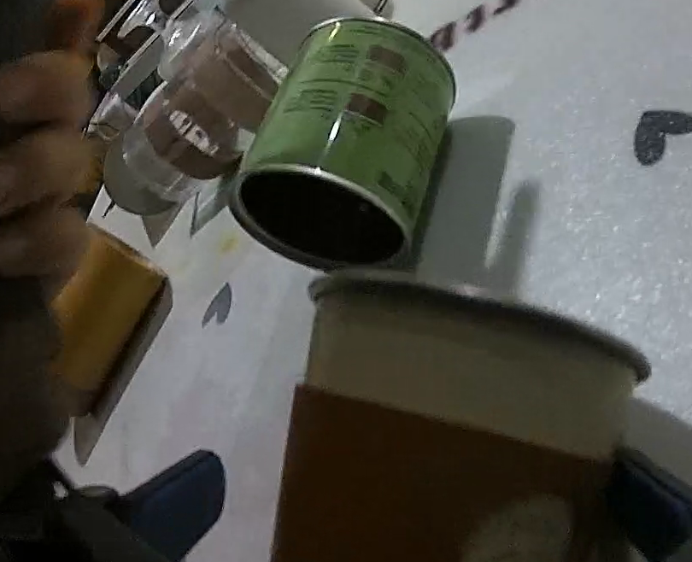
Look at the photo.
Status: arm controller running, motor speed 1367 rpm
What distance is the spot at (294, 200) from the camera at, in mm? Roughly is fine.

roughly 256 millimeters

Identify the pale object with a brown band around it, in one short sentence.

It is a cup with a brown sleeve.

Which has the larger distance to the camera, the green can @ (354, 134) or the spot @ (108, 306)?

the spot @ (108, 306)

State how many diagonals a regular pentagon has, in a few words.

Five diagonals

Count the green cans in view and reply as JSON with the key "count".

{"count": 1}

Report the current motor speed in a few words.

1367 rpm

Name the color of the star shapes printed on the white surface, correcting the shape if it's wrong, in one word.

Hearts

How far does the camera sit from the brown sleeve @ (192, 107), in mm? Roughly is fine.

roughly 406 millimeters

